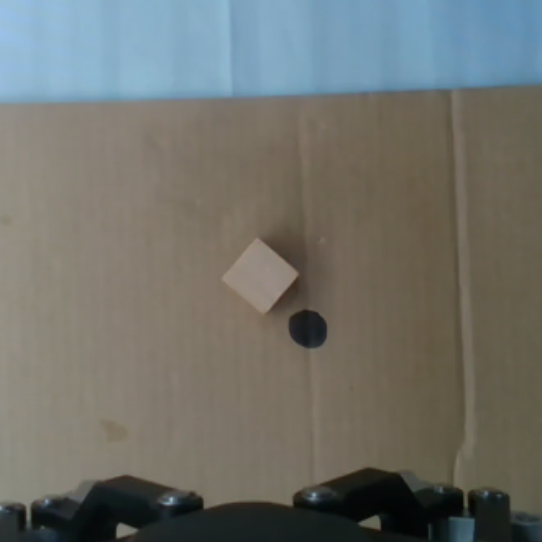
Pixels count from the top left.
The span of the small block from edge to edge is 0.029 m.
